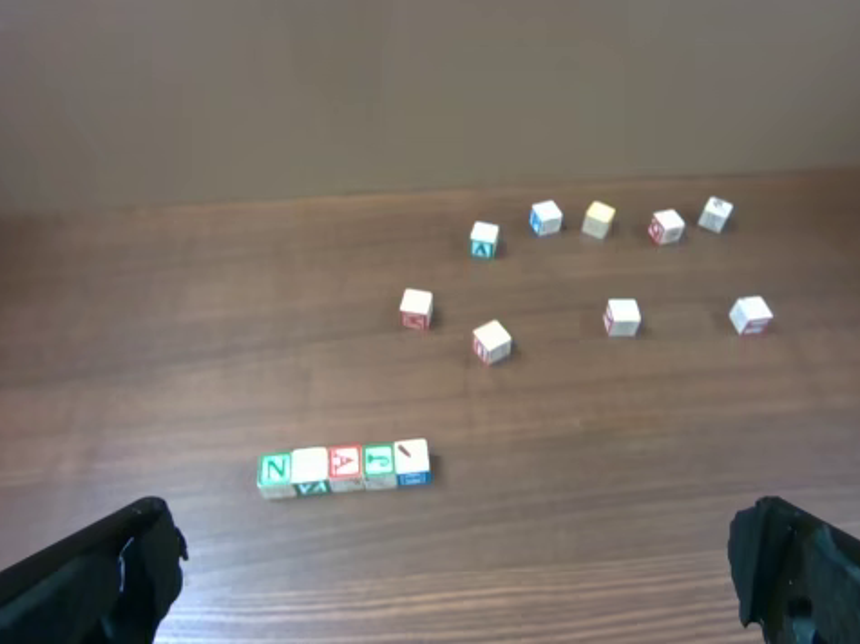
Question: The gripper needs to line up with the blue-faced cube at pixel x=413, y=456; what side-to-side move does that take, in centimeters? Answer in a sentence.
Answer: I'd say 4.6 centimetres to the left.

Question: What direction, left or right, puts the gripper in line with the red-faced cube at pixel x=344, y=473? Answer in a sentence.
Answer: That's left.

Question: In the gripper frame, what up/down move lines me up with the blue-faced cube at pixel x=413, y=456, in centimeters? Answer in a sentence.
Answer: Move 26.9 centimetres down.

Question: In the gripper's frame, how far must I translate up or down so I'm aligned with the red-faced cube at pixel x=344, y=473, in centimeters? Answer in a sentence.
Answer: The gripper should go 27.5 centimetres down.

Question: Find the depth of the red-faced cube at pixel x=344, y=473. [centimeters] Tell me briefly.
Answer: Close to 51.6 centimetres.

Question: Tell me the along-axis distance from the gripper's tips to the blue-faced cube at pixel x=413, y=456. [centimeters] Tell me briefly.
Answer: Around 34.9 centimetres to go.

